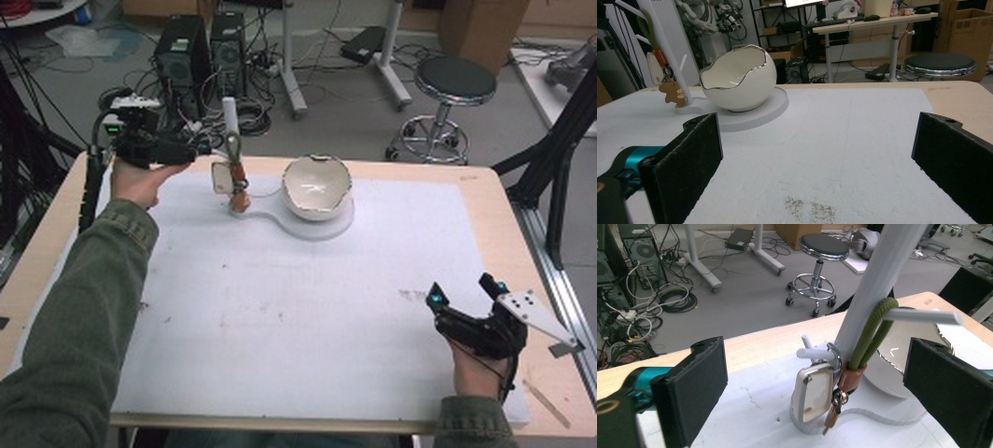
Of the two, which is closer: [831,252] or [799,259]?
[831,252]

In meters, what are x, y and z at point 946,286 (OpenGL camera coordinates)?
(1.387, 0.456, -1.839)

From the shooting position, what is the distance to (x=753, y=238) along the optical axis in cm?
210.2

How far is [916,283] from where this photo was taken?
6.907 feet

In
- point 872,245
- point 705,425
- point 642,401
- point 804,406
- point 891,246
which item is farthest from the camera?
point 872,245

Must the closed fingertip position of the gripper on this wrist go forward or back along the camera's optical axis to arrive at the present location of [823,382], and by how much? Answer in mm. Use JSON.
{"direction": "forward", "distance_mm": 72}

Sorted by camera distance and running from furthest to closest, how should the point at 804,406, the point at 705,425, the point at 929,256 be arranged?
1. the point at 929,256
2. the point at 705,425
3. the point at 804,406

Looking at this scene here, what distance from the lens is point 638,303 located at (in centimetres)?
123.8

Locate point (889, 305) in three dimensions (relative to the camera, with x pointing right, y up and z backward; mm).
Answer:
(60, 19, -129)

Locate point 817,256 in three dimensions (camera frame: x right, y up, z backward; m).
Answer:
(0.124, 0.455, -1.155)

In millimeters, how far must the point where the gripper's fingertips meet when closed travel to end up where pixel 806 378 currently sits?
64

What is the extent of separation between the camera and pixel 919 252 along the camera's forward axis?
276.8 cm

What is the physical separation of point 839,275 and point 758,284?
0.802 m

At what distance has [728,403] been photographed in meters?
0.270

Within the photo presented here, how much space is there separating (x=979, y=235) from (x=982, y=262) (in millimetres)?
1326

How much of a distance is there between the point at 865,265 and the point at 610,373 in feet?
7.209

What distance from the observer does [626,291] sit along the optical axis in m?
1.183

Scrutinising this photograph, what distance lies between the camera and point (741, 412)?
26.5 centimetres

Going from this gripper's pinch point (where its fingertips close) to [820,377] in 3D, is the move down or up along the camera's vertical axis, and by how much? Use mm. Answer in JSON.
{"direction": "down", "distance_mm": 29}

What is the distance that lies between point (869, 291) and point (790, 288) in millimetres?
1534

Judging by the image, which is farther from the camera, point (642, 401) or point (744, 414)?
point (744, 414)

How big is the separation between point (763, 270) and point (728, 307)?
589 millimetres

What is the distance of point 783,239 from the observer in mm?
2316

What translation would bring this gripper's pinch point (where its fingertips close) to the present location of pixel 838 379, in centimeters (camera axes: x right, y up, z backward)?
(3.0, -3.3, -7.3)

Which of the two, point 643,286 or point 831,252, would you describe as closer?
point 831,252

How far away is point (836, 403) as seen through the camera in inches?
8.40

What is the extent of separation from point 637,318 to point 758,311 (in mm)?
696
